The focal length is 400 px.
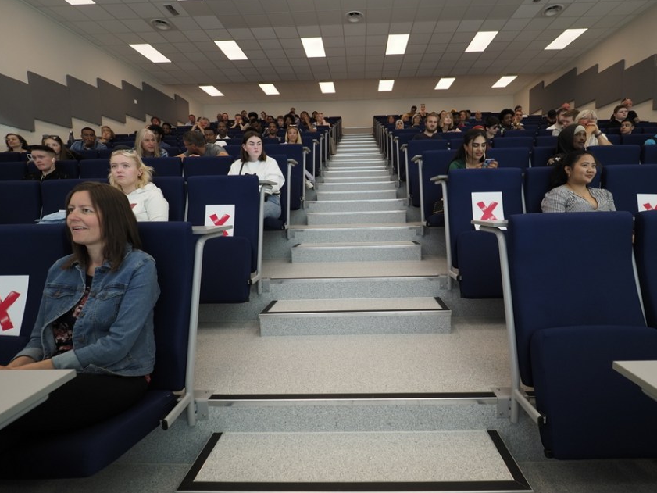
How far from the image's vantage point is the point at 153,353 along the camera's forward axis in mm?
1236

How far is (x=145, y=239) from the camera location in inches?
52.4

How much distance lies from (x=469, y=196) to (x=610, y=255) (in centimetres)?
97

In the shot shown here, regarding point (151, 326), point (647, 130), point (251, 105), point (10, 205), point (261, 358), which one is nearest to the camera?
point (151, 326)

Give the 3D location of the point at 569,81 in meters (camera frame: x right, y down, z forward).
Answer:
(6.05, -4.13, 9.55)

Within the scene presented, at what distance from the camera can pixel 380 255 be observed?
268 cm

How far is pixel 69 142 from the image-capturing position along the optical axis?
6.42 metres

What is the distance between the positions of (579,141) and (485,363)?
190 centimetres

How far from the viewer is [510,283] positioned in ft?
4.14

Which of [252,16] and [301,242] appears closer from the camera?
[301,242]

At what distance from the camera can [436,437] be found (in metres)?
1.32

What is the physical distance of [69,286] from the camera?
126cm

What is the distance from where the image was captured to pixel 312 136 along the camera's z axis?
5.27m

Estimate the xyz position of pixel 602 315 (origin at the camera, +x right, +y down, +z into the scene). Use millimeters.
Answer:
(861, 216, 1199)

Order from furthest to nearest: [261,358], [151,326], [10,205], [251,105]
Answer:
[251,105], [10,205], [261,358], [151,326]

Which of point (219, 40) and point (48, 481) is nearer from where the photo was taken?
point (48, 481)

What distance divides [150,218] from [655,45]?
8.52 m

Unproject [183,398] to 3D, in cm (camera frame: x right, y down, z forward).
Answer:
(-45, 48, 131)

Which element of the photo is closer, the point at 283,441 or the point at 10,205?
the point at 283,441

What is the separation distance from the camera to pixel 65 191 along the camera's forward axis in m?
2.39

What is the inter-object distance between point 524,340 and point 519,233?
33cm

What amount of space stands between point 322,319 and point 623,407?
122cm

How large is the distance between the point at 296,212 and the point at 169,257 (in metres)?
2.25
